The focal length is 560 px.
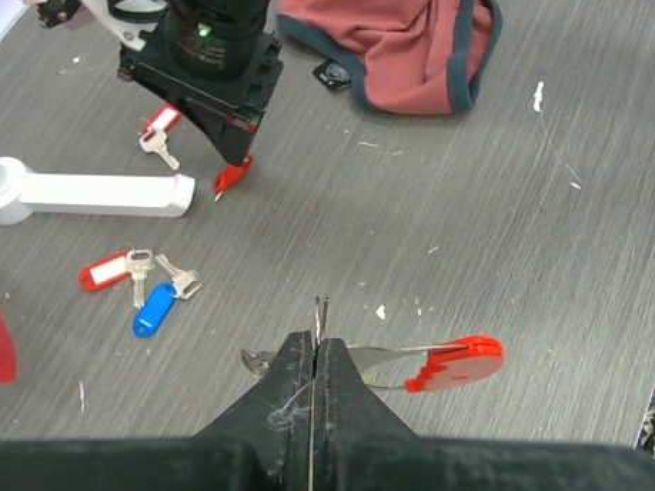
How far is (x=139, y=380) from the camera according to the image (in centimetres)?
42.2

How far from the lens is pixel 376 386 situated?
1.296 ft

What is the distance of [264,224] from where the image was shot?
1.534 ft

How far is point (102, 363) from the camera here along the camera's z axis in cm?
43.2

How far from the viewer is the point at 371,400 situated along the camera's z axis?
0.10m

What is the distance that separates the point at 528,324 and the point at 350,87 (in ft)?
0.86

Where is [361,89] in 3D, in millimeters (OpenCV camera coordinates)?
(30, -135, 496)

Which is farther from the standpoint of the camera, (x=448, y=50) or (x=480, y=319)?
(x=448, y=50)

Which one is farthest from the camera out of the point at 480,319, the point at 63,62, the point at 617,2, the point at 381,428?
the point at 63,62

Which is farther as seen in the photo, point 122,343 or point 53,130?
point 53,130

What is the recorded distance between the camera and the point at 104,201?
1.559 ft

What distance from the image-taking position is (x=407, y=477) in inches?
1.30

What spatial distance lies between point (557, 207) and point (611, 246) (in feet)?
0.16

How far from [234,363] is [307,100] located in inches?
9.75

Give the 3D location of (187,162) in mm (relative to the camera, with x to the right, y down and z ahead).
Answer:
(-126, -75, 507)

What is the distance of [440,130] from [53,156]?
1.181 ft

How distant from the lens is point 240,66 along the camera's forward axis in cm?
36.6

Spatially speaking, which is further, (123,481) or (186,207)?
(186,207)

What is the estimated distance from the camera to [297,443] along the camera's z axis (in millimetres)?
78

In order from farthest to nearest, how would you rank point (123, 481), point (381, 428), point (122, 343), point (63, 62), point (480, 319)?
point (63, 62) → point (122, 343) → point (480, 319) → point (381, 428) → point (123, 481)

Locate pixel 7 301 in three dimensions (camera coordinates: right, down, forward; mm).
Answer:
(-273, 48, 468)

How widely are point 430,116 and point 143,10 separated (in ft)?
0.81

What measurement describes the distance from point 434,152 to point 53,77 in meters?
0.40
